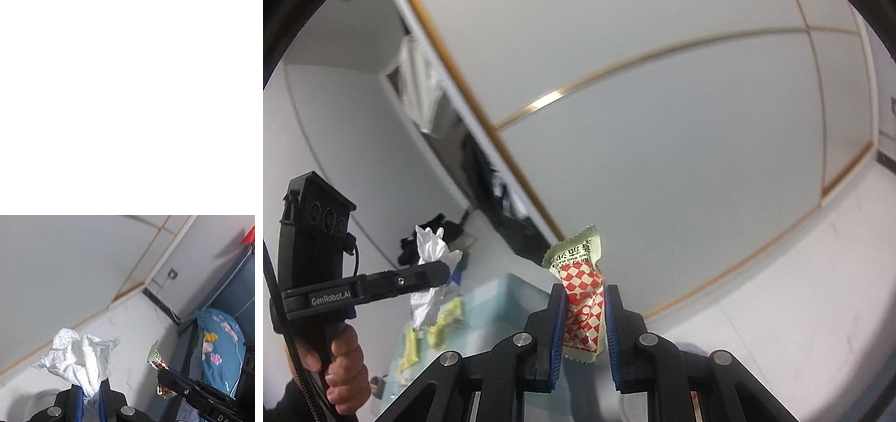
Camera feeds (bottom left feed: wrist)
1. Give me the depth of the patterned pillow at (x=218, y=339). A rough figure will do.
I'd estimate 78 cm.
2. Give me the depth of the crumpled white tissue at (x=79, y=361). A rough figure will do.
I'd estimate 12 cm.
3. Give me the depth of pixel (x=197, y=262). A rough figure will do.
I'd estimate 136 cm.
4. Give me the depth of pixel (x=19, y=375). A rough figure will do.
I'd estimate 59 cm.
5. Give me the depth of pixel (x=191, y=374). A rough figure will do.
I'd estimate 67 cm.
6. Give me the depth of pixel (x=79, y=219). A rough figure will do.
I'd estimate 29 cm.
